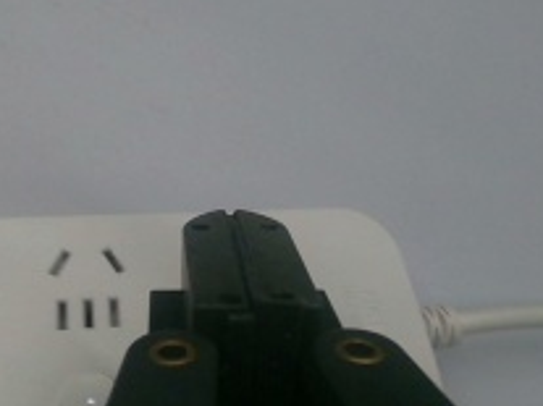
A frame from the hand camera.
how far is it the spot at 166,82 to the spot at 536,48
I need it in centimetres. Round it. 18
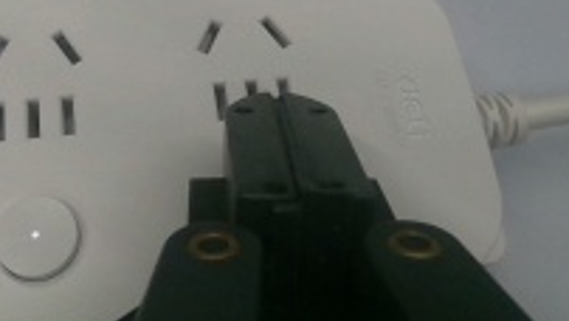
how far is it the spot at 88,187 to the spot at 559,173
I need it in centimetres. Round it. 12
